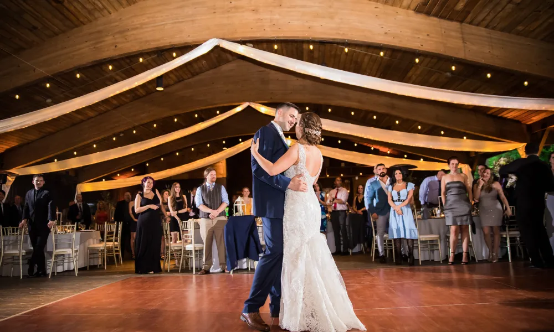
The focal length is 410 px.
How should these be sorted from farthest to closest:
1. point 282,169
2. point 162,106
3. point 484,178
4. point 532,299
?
point 162,106, point 484,178, point 532,299, point 282,169

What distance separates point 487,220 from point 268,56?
4133mm

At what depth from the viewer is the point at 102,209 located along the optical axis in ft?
34.8

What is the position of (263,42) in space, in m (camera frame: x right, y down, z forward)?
(-0.25, -2.25, 7.41)

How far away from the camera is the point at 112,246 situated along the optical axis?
8.48 meters

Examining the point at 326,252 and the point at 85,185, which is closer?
the point at 326,252

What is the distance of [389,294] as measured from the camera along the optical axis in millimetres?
3686

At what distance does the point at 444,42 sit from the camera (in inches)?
254

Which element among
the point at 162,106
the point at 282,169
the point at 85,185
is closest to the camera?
the point at 282,169

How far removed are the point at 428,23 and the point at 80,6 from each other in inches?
218

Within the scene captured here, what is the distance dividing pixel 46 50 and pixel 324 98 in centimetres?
572

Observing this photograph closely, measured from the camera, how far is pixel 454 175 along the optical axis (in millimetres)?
6082

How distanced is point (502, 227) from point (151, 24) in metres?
6.75

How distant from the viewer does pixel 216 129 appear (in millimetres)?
13711

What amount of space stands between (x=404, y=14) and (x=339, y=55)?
6.64ft

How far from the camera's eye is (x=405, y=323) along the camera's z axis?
260cm

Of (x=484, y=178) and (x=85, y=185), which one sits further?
(x=85, y=185)

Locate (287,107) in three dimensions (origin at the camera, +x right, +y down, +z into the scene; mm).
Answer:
(73, -419, 2891)

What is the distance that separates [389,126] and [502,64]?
6.70m

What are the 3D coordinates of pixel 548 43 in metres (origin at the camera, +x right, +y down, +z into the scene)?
(4.28, -1.94, 6.42)

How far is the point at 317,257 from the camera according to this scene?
2648 mm

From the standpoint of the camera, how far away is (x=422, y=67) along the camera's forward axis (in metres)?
8.13
